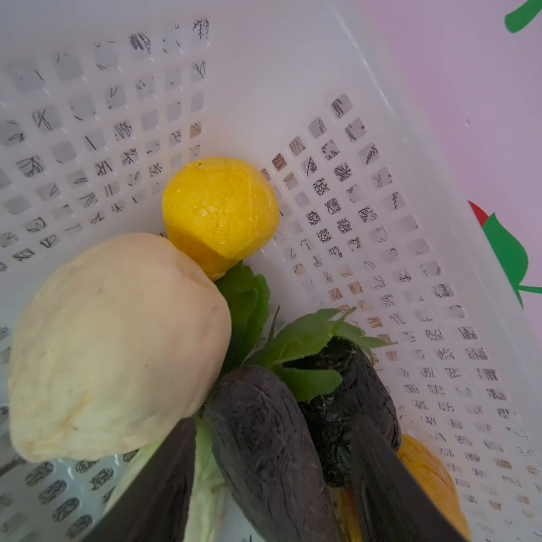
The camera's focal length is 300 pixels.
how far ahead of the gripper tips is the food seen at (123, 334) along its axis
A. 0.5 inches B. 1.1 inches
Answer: A
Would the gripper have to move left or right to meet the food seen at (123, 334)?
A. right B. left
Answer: B
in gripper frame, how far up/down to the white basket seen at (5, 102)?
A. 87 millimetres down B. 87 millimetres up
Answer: B
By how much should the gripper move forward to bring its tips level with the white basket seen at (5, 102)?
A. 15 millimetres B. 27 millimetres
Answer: B
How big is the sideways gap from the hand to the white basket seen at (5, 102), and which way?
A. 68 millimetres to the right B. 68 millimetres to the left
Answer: B
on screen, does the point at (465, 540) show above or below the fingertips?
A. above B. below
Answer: B
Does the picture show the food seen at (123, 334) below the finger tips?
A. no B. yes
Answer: A
